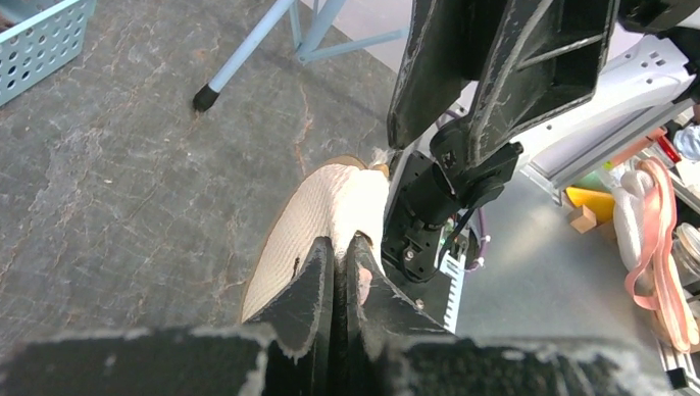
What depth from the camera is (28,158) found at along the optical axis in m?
0.340

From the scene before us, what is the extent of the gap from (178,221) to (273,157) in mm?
136

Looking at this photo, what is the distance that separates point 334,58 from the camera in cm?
65.6

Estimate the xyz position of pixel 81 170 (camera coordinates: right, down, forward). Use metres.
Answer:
(-0.220, -0.022, 0.357)

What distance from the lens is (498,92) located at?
0.137 metres

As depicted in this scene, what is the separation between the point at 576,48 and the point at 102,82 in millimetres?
411

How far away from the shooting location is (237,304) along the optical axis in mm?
366

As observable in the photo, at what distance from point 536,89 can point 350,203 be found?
0.085m

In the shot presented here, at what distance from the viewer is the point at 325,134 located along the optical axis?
1.793 ft

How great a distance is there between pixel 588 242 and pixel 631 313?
5.02 inches

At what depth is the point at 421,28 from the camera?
153 millimetres

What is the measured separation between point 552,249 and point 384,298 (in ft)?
2.177

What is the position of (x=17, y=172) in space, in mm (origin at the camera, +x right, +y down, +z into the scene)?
(-252, -19, 330)

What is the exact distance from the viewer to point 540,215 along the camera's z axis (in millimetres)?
715

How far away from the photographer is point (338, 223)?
142 mm

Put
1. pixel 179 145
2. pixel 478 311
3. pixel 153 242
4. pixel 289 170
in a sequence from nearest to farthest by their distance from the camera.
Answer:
pixel 153 242 < pixel 179 145 < pixel 289 170 < pixel 478 311

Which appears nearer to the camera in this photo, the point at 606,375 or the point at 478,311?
the point at 606,375

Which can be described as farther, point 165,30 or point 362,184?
point 165,30

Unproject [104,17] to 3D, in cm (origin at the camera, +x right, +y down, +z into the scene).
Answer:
(-26.0, -19.1, 46.1)

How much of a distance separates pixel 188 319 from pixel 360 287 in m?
0.281

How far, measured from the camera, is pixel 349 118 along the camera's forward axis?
59.3 centimetres

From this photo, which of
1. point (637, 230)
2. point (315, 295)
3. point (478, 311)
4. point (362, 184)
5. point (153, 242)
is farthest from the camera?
point (637, 230)
